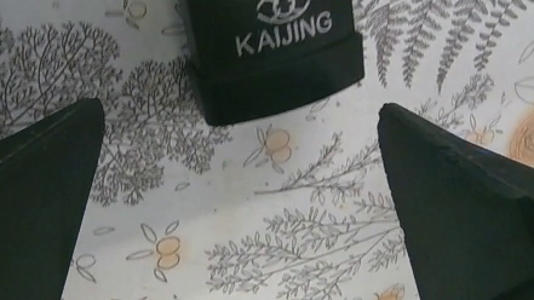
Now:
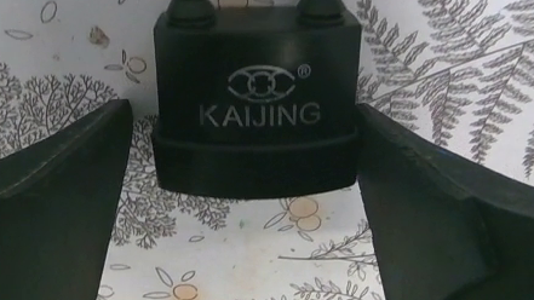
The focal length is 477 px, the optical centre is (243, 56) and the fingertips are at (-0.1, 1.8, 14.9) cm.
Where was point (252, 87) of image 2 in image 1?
[277, 9]
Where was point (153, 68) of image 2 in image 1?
[165, 11]
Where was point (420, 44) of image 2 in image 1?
out of view
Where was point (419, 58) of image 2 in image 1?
out of view
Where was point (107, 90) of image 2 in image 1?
[106, 37]
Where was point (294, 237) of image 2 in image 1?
[269, 171]
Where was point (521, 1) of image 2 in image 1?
out of view
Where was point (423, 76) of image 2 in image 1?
[370, 11]
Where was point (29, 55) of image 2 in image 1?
[26, 3]
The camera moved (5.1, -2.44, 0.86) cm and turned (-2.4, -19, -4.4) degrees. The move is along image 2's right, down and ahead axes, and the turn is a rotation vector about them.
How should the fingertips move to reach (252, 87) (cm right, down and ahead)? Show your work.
Match in image 1: (277, 9)
Lens distortion: small
Without the rotation = (277, 9) rotated by (2.4, 19, 4.4) degrees = (452, -7)
Disparity in x = 452 − 252 = 200 px
Pixels from centre = 452 − 243 = 209 px
Depth = (focal length × move right − pixels from centre × move ahead) / disparity = (477 × 5.1 − 209 × 0.86) / 200 = (2432.7 − 179.74) / 200 = 2252.96 / 200 = 11.3 cm
Right of the camera = (x − centre x) × depth / focal length = (252 − 243) × 11.3 / 477 = 0.2 cm
Down from the camera = (y − centre y) × depth / focal length = (87 − 56) × 11.3 / 477 = 0.7 cm
Offset = (right, down, depth) − fingertips = (0.2, 0.7, 11.3) − (-0.1, 1.8, 14.9) = (0.3, -1.1, -3.6) cm
Between the fingers? no
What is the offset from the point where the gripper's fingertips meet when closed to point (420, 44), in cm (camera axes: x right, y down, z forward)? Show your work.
Match in image 1: out of view, so can't triangulate
Estimated depth ≈ 14.2 cm
Right of the camera = (x − centre x) × depth / focal length = (420 − 243) × 14.2 / 477 = 5.3 cm
Down from the camera = (y − centre y) × depth / focal length = (44 − 56) × 14.2 / 477 = -0.4 cm
Offset = (right, down, depth) − fingertips = (5.3, -0.4, 14.2) − (-0.1, 1.8, 14.9) = (5.4, -2.2, -0.7) cm
Between the fingers? no
